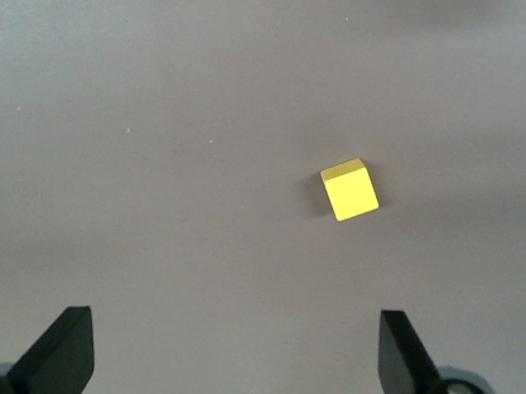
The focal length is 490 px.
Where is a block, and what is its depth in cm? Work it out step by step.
Pixel: (348, 190)
Edge pixels: (340, 163), (359, 215)
Size in pixels = √((359 - 340)² + (215 - 163)²) = 55 px
True size ≈ 6.3 cm
Distance = focal length × true size / size in pixels = 490 × 6.3 / 55 = 56.1 cm
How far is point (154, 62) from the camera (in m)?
0.560
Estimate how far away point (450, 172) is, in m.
0.580
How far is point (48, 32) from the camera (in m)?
0.555
